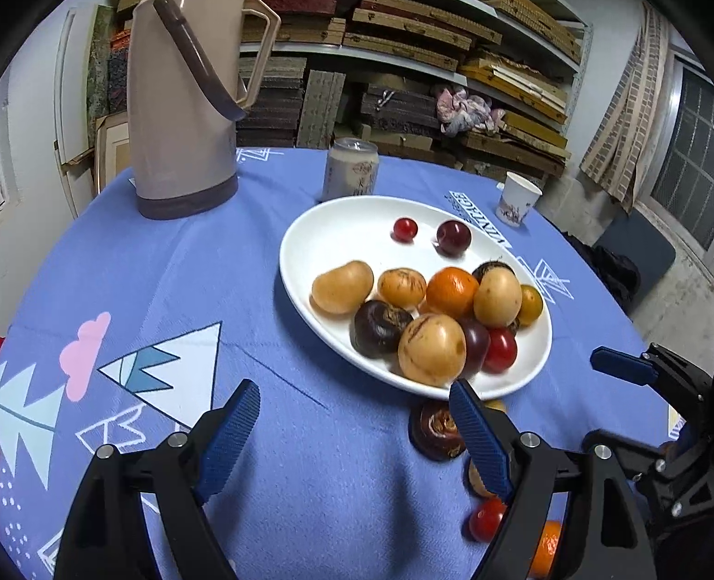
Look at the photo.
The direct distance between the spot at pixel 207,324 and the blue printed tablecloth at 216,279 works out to 5.2 centimeters.
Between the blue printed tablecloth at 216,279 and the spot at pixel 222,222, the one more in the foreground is the blue printed tablecloth at 216,279.
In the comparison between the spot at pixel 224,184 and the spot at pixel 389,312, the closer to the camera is the spot at pixel 389,312.
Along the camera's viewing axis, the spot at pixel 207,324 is 19.6 centimeters out.
